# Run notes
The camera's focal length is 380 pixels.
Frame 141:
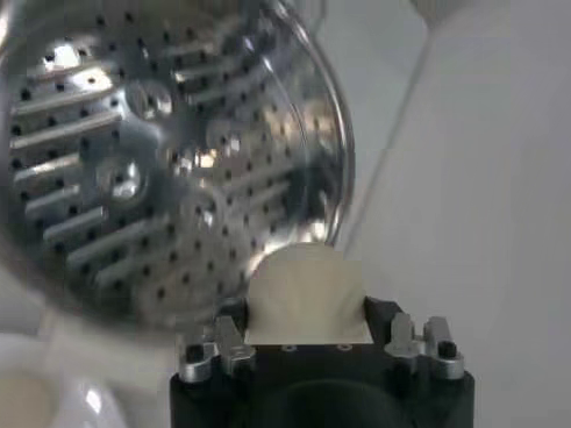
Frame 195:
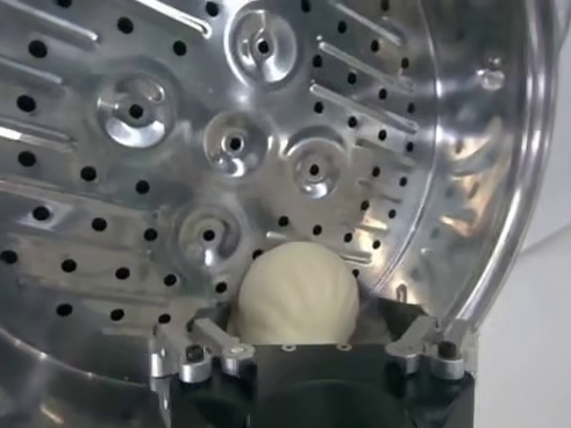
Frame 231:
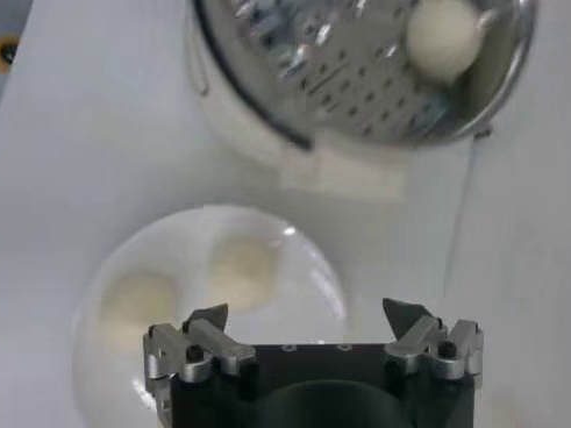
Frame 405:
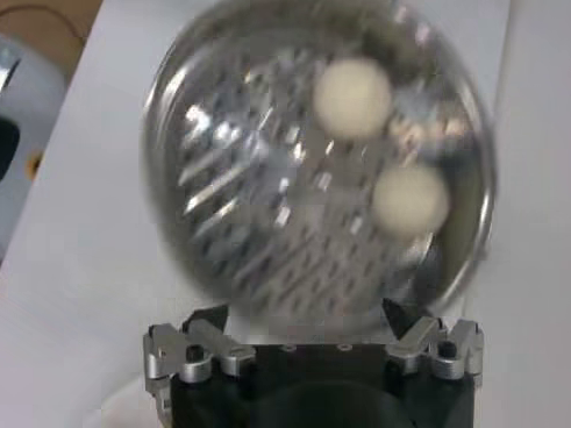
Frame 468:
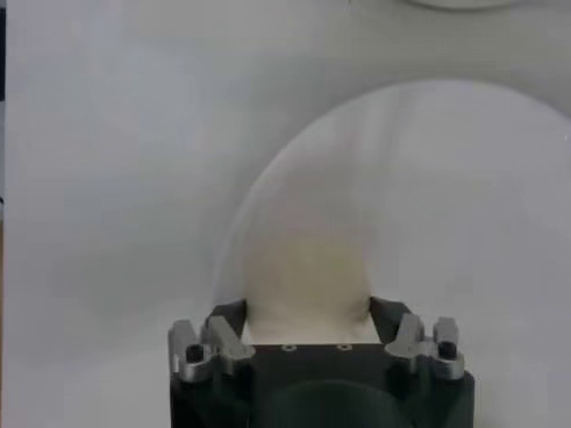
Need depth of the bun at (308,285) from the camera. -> 10.0 inches
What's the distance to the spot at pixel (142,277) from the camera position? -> 9.4 inches
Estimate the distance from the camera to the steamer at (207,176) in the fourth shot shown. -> 13.4 inches
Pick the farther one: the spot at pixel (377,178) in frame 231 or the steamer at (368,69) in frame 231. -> the steamer at (368,69) in frame 231
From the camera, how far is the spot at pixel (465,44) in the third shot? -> 13.9 inches
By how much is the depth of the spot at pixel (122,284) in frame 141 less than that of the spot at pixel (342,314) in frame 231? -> 6.4 inches
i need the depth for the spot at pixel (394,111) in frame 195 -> 9.6 inches
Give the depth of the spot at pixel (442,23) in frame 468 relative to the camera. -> 10.6 inches
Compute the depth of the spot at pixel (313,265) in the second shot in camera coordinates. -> 9.2 inches
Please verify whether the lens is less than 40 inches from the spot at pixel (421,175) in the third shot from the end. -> yes
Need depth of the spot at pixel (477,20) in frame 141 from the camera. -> 27.4 inches
